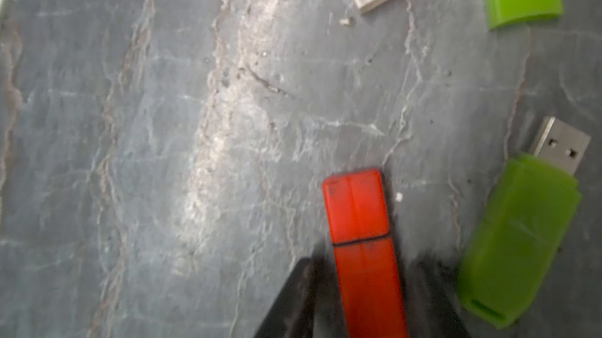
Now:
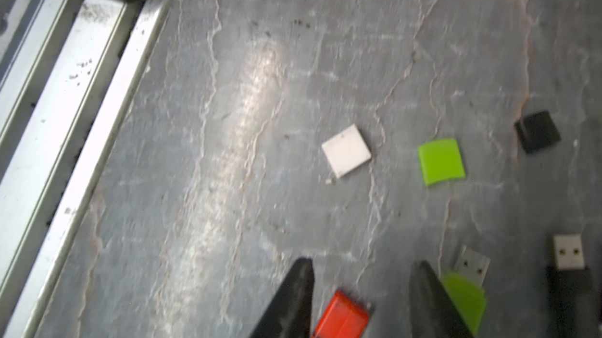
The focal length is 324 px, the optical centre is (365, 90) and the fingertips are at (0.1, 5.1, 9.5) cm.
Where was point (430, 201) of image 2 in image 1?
[498, 56]
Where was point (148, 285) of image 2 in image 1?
[89, 155]
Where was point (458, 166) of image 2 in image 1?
out of view
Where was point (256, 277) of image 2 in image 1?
[238, 151]
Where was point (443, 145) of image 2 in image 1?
out of view
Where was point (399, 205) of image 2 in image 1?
[450, 60]
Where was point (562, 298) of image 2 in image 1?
out of view
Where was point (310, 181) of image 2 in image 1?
[317, 20]
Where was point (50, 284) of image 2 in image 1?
out of view
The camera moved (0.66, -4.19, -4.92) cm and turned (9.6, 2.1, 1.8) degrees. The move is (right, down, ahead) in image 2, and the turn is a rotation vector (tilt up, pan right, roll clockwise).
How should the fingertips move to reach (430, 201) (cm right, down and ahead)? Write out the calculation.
Same point in image 1: (498, 56)
Lens distortion: small, but non-square pixels can throw off triangulation
Estimated depth: about 14.8 cm
Right of the camera: about 3.0 cm
Down from the camera: about 4.7 cm
Offset = (right, down, depth) - fingertips = (3.0, 4.7, 14.8) - (0.1, 5.1, 9.5) = (2.9, -0.4, 5.3) cm
Between the fingers? no
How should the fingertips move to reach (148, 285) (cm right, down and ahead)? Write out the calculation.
Same point in image 1: (89, 155)
Lens distortion: small
Without the rotation = (89, 155) rotated by (-9.6, -2.1, -1.8) degrees = (55, 227)
Shift in x = 55 - 148 = -93 px
Pixels from centre = 55 - 365 = -310 px
Depth = (focal length * move right - pixels from centre * move ahead) / shift = (324 * 0.66 - (-310) * (-4.92)) / (-93) = (213.84 - 1525.2) / (-93) = -1311.36 / (-93) = 14.1 cm
Right of the camera: about -9.4 cm
Down from the camera: about 7.9 cm
Offset = (right, down, depth) - fingertips = (-9.4, 7.9, 14.1) - (0.1, 5.1, 9.5) = (-9.5, 2.8, 4.6) cm
Between the fingers? no
